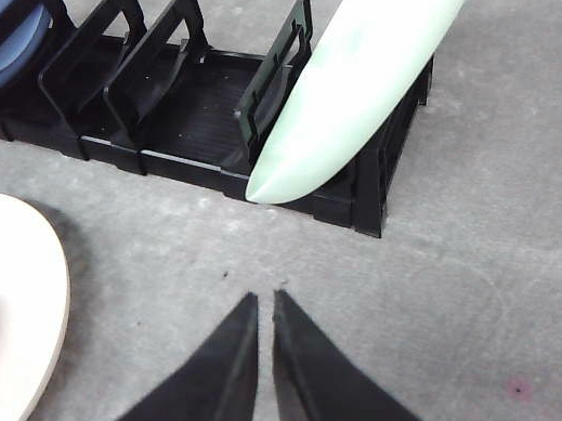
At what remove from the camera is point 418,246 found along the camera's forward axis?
0.276 meters

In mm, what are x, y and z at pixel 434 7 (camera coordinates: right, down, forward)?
(49, -65, 156)

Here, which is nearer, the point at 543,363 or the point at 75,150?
the point at 543,363

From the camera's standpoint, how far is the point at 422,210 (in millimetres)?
288

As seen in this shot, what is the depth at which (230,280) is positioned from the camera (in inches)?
11.28

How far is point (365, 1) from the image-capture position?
0.283 metres

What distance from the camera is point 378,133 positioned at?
0.221 metres

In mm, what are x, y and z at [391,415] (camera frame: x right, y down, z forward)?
(16, 30, 74)

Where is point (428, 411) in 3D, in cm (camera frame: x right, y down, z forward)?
(6.7, 9.2, 23.2)

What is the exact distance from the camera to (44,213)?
0.341m

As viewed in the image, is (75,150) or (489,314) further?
(75,150)

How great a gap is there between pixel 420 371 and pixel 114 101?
22.3 centimetres

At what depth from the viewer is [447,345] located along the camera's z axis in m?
0.246

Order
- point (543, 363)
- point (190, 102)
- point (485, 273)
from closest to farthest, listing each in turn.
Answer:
point (543, 363) → point (485, 273) → point (190, 102)

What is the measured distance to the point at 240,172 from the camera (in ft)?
0.978

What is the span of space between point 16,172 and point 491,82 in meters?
0.347

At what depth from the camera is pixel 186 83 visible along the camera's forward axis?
36.6 cm

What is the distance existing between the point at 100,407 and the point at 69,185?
6.35 inches

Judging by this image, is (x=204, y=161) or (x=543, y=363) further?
(x=204, y=161)

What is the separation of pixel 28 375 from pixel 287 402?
0.750ft

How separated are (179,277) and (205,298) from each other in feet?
0.074

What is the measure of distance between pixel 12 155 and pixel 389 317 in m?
0.308

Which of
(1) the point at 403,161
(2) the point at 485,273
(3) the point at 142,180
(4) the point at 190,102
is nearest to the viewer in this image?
(2) the point at 485,273
